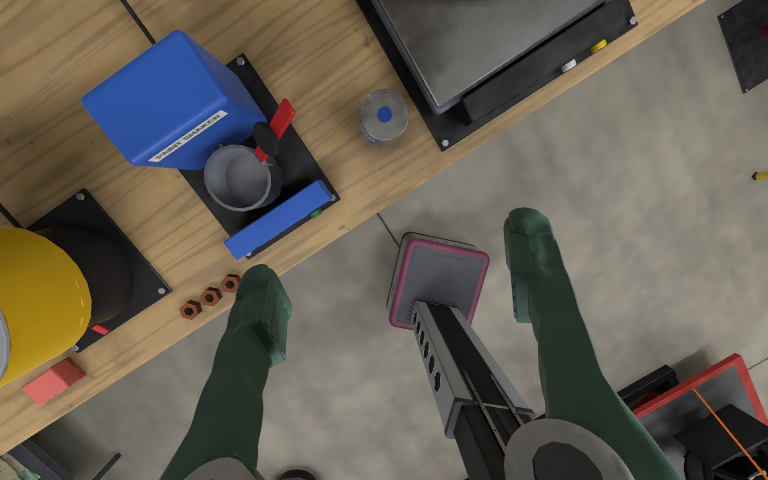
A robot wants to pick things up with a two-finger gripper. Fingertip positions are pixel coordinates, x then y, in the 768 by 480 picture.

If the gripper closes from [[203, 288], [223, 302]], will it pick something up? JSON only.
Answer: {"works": true}

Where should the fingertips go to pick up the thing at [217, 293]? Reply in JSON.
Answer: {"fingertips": [[203, 284], [223, 306]]}

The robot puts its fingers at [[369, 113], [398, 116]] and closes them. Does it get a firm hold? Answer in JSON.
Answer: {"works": false, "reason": "too_narrow"}

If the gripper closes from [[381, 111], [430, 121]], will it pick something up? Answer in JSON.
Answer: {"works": false, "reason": "finger_hits_object"}

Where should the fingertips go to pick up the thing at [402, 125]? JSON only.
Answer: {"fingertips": [[357, 111], [409, 127]]}

